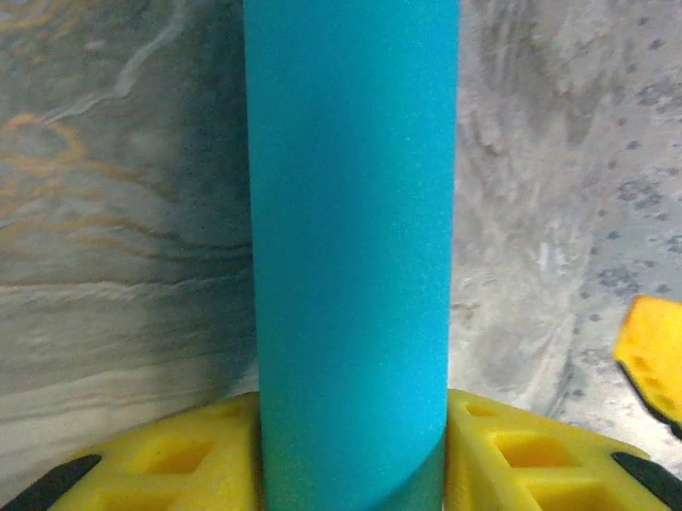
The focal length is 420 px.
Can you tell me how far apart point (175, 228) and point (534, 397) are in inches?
16.37

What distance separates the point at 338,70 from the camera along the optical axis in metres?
0.054

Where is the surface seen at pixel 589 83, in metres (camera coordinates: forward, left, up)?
(0.317, -0.187, 0.133)

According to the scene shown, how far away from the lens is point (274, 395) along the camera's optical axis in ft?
0.217

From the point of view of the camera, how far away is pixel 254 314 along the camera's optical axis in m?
0.097

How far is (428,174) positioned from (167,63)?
47mm

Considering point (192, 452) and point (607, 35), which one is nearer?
point (192, 452)

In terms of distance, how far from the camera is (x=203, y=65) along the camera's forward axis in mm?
74

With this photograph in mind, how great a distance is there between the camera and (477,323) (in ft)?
0.732

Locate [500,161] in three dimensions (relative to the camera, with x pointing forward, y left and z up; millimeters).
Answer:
(200, -74, 46)

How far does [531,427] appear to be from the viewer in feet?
0.231

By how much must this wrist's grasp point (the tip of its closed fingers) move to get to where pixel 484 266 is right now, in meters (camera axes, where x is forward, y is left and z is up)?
(0.120, -0.069, 0.030)

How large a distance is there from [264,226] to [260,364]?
0.023 metres

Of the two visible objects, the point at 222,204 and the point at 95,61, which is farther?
the point at 222,204

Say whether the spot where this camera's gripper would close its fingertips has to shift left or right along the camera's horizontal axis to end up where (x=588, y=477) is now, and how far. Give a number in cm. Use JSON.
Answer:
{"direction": "right", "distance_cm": 3.2}

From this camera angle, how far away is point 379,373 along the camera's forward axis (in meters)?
0.062

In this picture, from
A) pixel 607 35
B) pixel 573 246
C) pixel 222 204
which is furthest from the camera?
pixel 573 246

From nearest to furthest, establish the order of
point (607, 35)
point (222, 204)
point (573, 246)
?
1. point (222, 204)
2. point (607, 35)
3. point (573, 246)

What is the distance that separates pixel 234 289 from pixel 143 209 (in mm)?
27

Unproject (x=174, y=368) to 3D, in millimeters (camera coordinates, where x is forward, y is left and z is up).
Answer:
(83, 34, -22)

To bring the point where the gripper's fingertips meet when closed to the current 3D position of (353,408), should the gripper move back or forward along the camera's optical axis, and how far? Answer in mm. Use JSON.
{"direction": "back", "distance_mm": 31}

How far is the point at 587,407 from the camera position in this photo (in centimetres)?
58.0

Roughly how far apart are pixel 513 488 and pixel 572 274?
43.0cm

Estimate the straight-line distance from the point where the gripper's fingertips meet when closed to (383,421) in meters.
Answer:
0.031

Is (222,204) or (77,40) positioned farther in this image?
(222,204)

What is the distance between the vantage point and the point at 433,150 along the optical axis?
0.198 ft

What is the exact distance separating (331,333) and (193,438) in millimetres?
33
